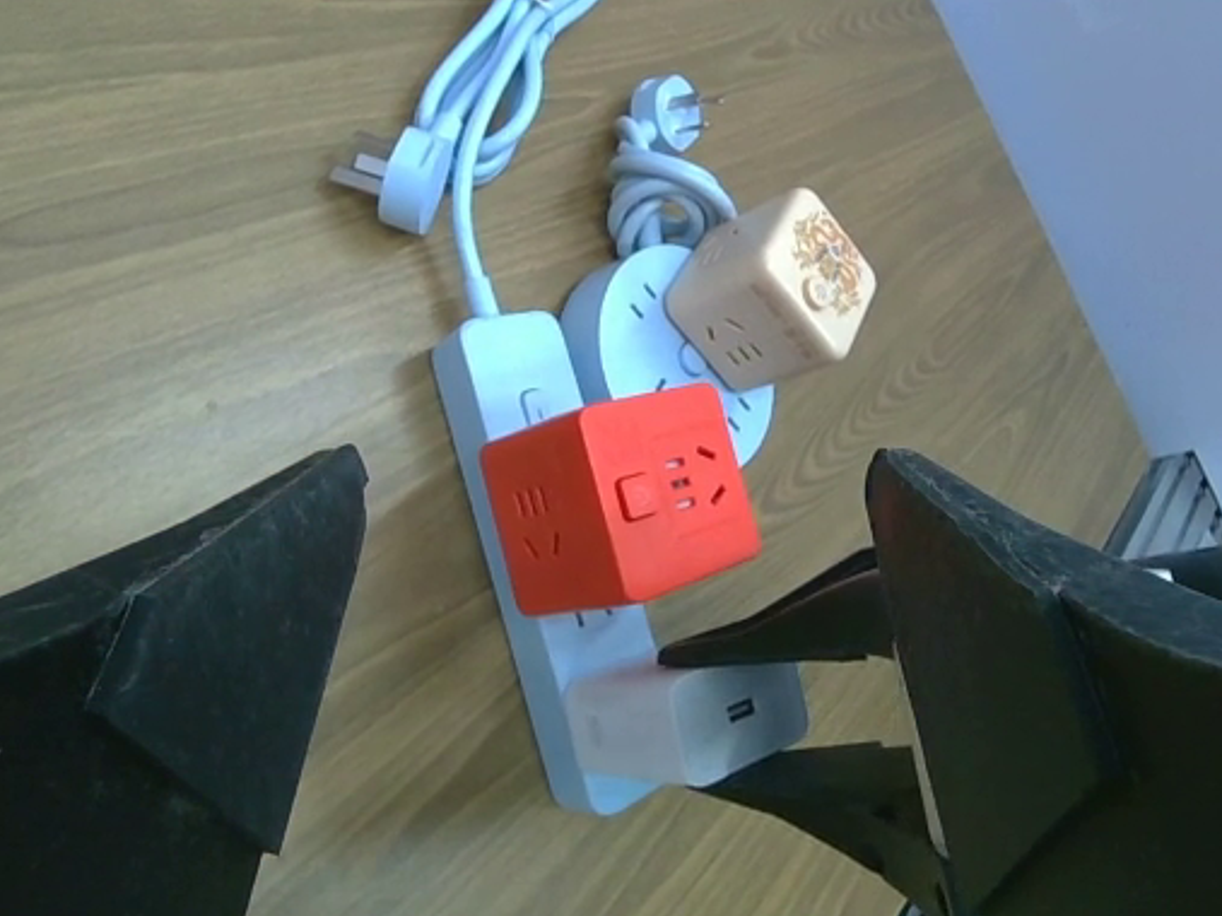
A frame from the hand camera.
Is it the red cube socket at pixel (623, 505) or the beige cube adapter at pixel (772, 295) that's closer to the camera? the red cube socket
